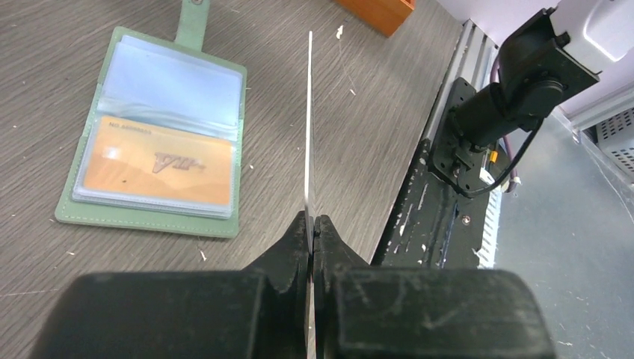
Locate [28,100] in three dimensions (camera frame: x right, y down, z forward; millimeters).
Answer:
(-181, -51, 200)

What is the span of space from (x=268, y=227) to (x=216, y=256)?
0.144ft

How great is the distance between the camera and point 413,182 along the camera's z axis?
34.2 cm

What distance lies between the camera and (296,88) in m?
0.317

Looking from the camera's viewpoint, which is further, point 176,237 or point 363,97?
point 363,97

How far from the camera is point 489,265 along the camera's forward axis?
0.342 metres

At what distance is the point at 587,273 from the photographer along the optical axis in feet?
1.430

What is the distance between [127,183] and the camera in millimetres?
197

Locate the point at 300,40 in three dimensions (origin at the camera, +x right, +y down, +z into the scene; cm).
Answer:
(-1.7, -15.2, 34.9)

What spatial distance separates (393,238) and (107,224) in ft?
0.736

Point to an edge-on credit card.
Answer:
[309, 126]

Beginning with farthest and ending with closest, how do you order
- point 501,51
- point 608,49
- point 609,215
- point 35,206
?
1. point 609,215
2. point 501,51
3. point 608,49
4. point 35,206

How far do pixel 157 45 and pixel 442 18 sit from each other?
1.607ft

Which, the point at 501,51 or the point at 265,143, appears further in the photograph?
the point at 501,51

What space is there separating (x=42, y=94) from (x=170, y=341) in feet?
0.818

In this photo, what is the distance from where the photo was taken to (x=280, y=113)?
29.4 centimetres

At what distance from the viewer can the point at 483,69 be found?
0.546 m

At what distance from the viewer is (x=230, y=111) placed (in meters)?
0.257
